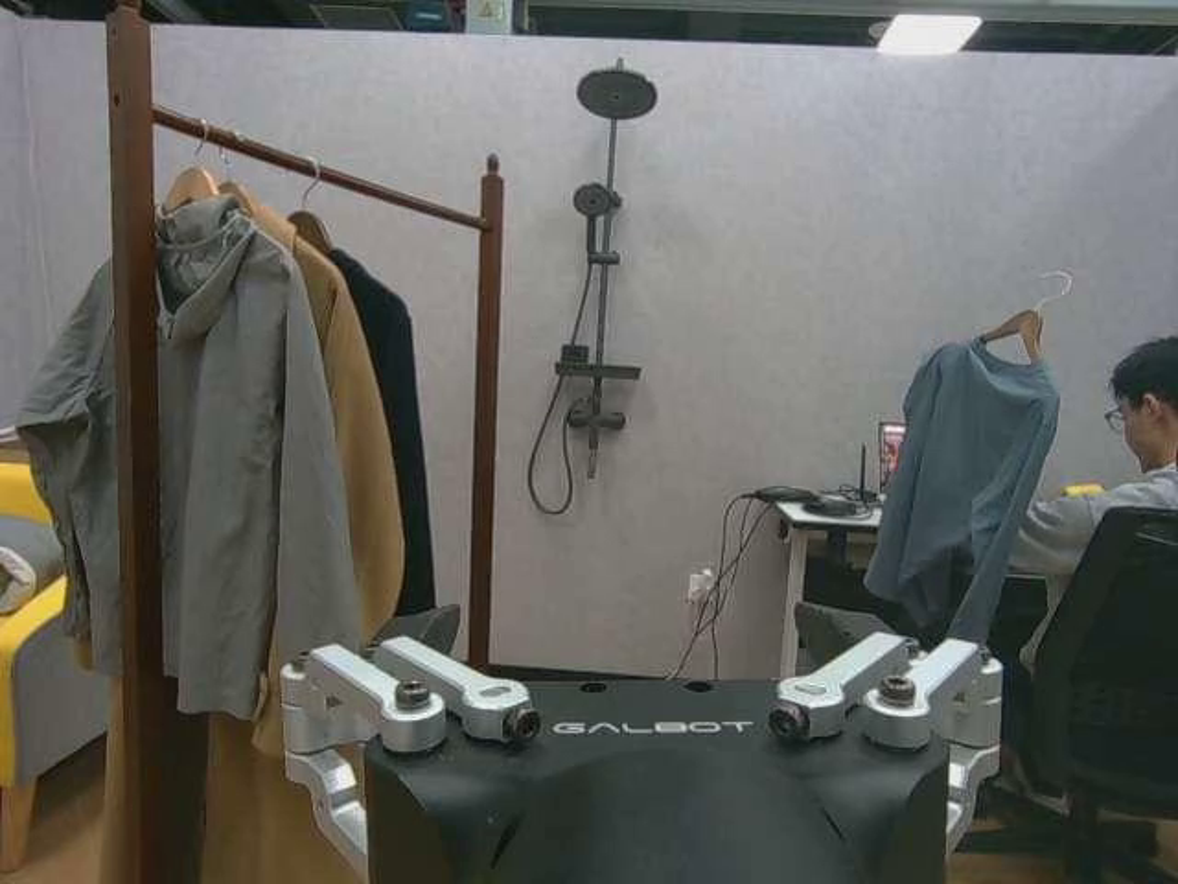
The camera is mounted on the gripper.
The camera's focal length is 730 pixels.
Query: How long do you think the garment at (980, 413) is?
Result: 1.8 feet
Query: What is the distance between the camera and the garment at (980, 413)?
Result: 4.7 feet
